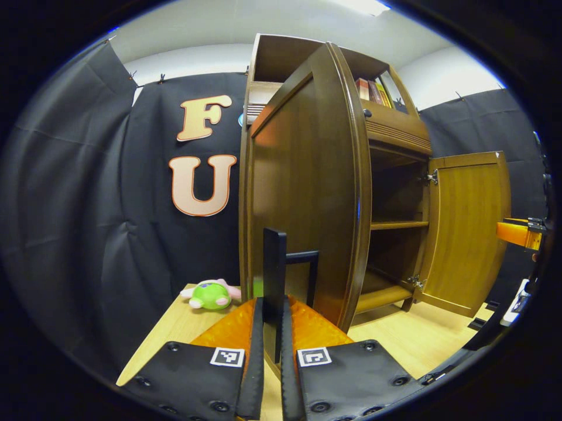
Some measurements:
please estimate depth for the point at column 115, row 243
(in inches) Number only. 8.3
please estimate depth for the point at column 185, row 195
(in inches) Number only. 10.9
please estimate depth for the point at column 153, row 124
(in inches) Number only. 10.0
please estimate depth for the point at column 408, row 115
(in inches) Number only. 5.5
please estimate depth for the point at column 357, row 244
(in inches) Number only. 3.4
